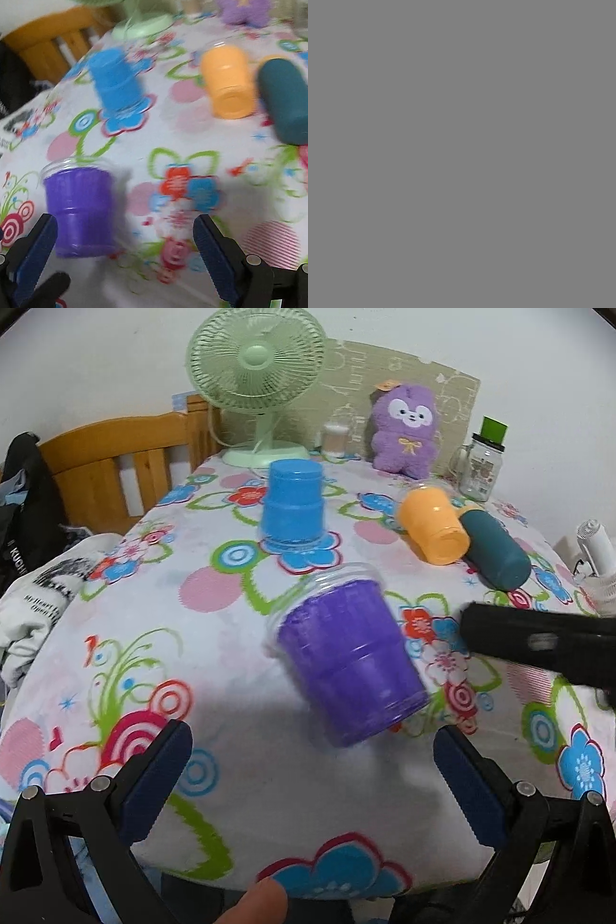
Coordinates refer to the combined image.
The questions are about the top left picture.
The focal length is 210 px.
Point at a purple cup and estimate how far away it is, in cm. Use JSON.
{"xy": [82, 208], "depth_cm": 16.5}
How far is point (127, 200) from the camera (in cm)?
21.5
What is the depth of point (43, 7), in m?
0.600
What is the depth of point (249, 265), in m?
0.065
